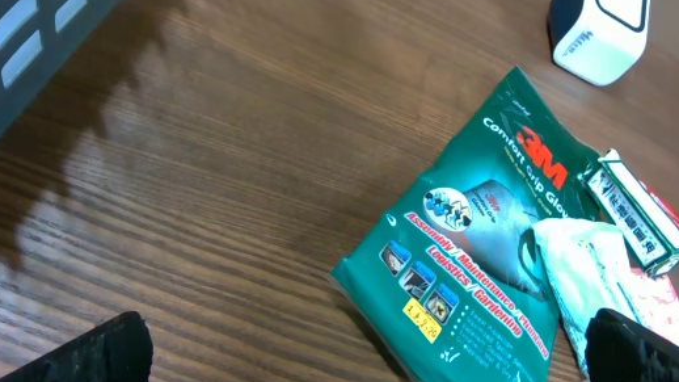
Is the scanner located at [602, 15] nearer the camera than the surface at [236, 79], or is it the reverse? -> surface at [236, 79]
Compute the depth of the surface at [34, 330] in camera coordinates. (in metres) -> 0.186
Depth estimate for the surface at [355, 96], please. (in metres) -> 0.318
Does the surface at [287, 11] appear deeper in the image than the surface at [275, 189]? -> Yes.
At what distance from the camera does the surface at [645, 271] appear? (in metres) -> 0.303
